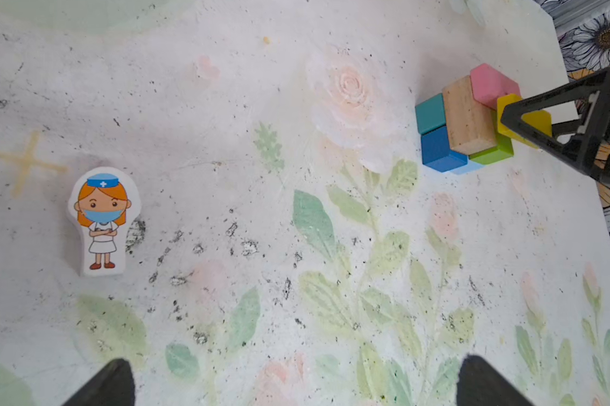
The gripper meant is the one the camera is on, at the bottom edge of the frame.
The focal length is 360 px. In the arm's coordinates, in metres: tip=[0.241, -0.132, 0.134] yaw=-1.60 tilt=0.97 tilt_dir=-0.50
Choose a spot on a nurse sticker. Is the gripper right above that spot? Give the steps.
Nurse sticker: at (104, 203)
Spot straight below the gripper: (164, 351)
Gap right in the picture ≈ -0.041 m
Gap up in the picture ≈ 0.066 m
Picture right, in the arm's axes = (cos(yaw), sin(yaw)) = (cos(-1.60), sin(-1.60)) = (-0.029, -1.000)
Picture up, in the arm's axes = (-sin(yaw), cos(yaw)) = (1.000, -0.029)
Move = gap right × picture right + gap up × picture up = -0.041 × (-0.029, -1.000) + 0.066 × (1.000, -0.029) = (0.067, 0.039) m
New position = tip + move = (0.241, -0.132) + (0.067, 0.039) = (0.308, -0.093) m
Distance to move = √(0.067² + 0.039²) = 0.078 m
Lined up (within 0.02 m)? 0.078 ≥ 0.02, so no
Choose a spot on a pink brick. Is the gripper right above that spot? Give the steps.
Pink brick: at (492, 84)
Spot straight below the gripper: (164, 351)
Gap right in the picture ≈ 0.239 m
Gap up in the picture ≈ 0.195 m
Picture right, in the arm's axes = (cos(yaw), sin(yaw)) = (cos(-1.60), sin(-1.60)) = (-0.029, -1.000)
Picture up, in the arm's axes = (-sin(yaw), cos(yaw)) = (1.000, -0.029)
Move = gap right × picture right + gap up × picture up = 0.239 × (-0.029, -1.000) + 0.195 × (1.000, -0.029) = (0.188, -0.245) m
New position = tip + move = (0.241, -0.132) + (0.188, -0.245) = (0.429, -0.377) m
Distance to move = √(0.188² + (-0.245)²) = 0.309 m
Lined up (within 0.02 m)? 0.309 ≥ 0.02, so no
